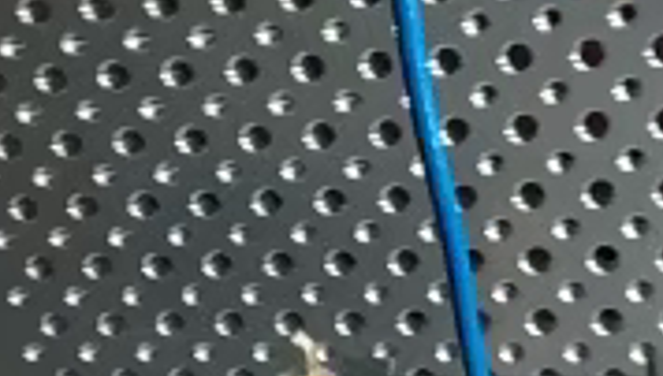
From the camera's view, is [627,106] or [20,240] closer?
[627,106]

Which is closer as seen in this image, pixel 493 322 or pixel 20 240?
pixel 493 322

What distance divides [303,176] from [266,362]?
0.216ft

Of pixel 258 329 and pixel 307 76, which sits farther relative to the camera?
pixel 258 329

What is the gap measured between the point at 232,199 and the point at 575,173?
0.104 meters

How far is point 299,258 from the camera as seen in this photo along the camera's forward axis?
34.7 cm

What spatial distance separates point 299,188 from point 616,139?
9.5cm

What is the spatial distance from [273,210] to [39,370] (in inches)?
4.13

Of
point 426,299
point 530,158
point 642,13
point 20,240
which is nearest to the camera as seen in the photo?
point 642,13

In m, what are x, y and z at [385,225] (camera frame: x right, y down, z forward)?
(0.016, 0.011, 0.334)

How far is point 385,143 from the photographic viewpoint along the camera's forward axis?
0.328 m

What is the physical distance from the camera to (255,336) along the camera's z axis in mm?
361

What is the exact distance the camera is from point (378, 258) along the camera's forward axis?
13.34 inches

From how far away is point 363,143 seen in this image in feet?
1.078

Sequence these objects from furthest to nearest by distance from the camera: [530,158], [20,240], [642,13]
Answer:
[20,240], [530,158], [642,13]

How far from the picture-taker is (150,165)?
35.2 cm

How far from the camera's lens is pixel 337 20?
1.048 ft

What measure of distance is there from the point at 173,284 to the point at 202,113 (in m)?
0.058

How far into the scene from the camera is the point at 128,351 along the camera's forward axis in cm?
37.7

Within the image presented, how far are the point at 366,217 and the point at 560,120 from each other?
0.216ft

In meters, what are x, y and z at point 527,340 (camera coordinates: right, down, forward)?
(0.058, 0.046, 0.332)

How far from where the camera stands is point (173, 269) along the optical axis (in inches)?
14.24

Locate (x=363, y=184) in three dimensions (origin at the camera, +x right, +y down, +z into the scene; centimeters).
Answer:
(0.9, -0.1, 33.2)
